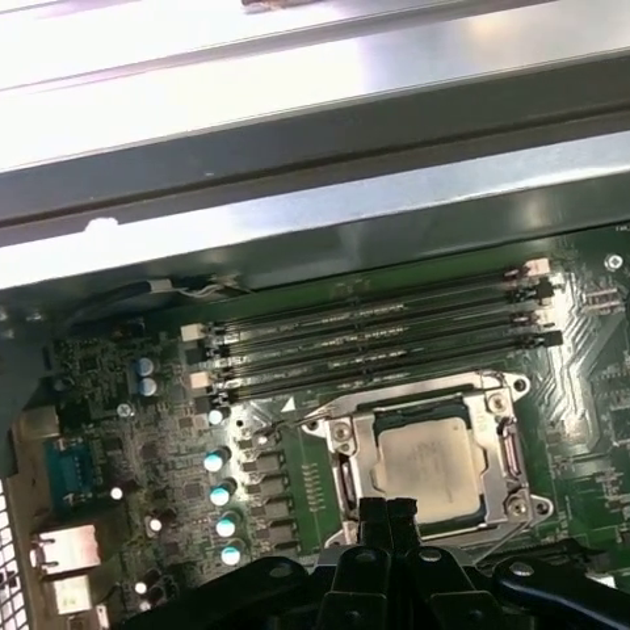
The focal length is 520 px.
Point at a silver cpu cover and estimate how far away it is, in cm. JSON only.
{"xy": [436, 440], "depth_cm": 22.5}
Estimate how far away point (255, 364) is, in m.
0.23
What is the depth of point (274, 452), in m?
0.23
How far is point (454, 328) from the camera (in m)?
0.23
